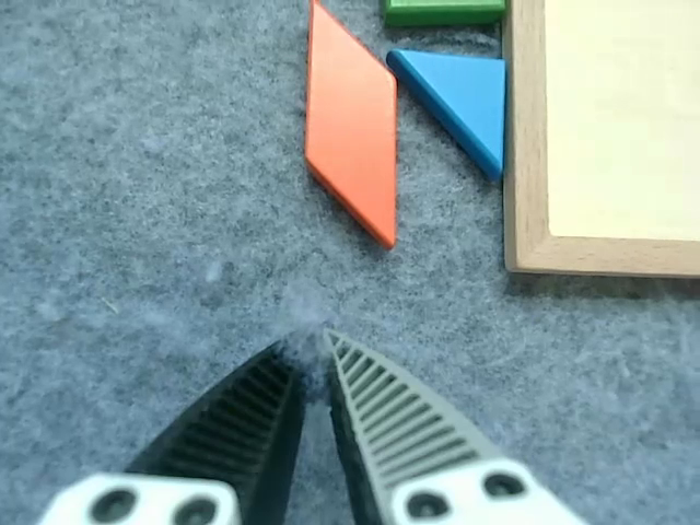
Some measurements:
From where this photo was taken, how far away is the spot at (202, 67), in metres? Leave out the unit.
Answer: 0.146
between the spot at (185, 77) and the spot at (284, 370) which is further from camera
Answer: spot at (185, 77)
Which one's further back, the spot at (342, 342) or the spot at (3, 88)?
Answer: spot at (3, 88)
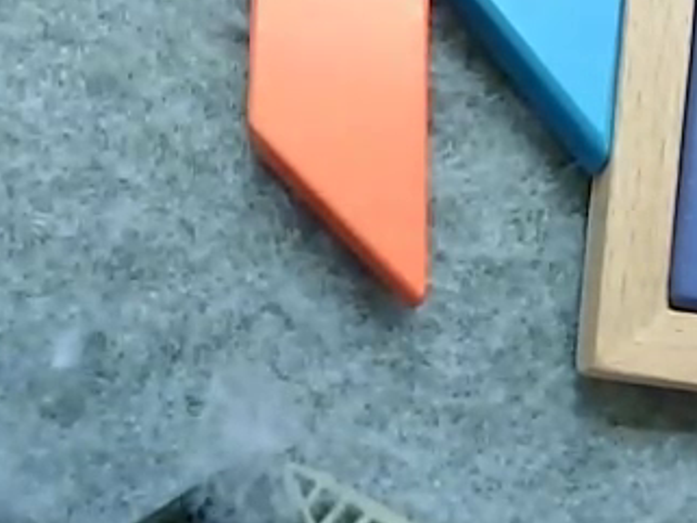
From where this photo was taken, how far away is the spot at (328, 406), in metres? Leave out the unit.
Answer: 0.137
